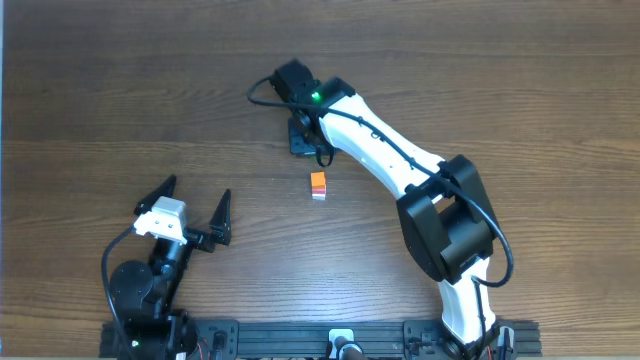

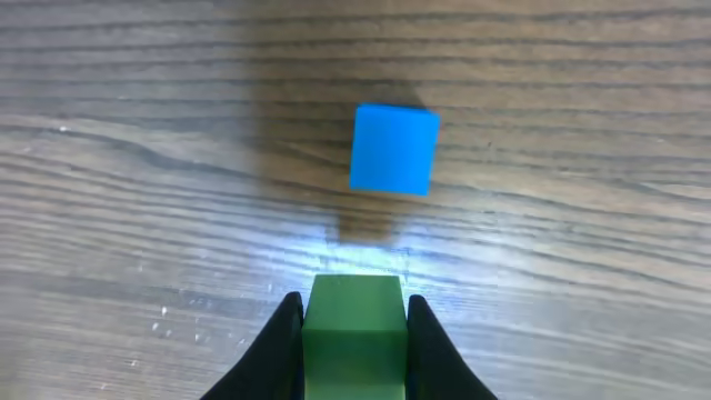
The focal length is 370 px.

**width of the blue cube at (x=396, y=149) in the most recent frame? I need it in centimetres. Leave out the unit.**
2.7

